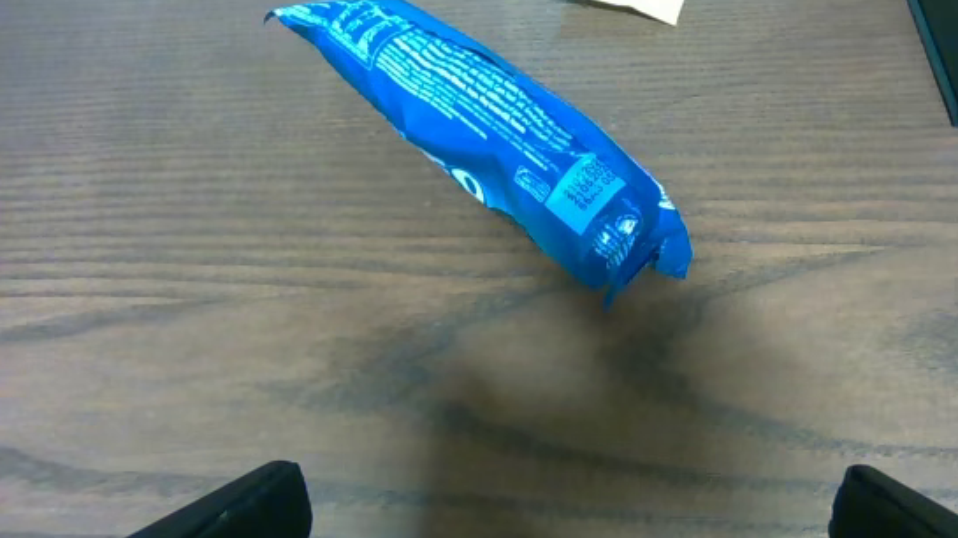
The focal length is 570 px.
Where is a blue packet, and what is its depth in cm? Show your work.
Pixel: (512, 141)
Endpoints: (452, 176), (529, 78)
Size in pixels = sqrt((529 - 452)^2 + (176 - 78)^2) = 125 px
True size: about 4.6 cm
Depth = focal length * true size / size in pixels = 570 * 4.6 / 125 = 21.0 cm
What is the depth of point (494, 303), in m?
0.212
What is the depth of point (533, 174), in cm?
18.8
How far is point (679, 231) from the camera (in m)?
0.199
